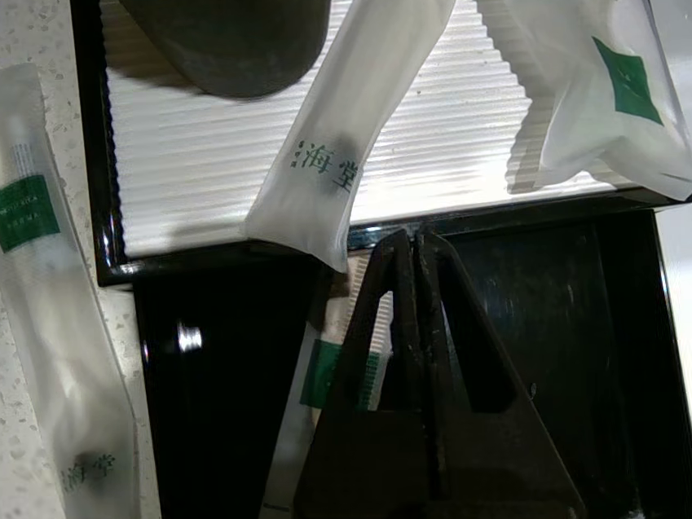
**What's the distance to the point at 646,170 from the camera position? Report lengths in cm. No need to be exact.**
18 cm.

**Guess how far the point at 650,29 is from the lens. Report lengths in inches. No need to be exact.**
7 in.

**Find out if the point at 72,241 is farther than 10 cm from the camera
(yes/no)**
Yes.

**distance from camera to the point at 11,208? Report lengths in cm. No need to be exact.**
24 cm.

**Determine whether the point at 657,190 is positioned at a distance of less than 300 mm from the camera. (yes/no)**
Yes.

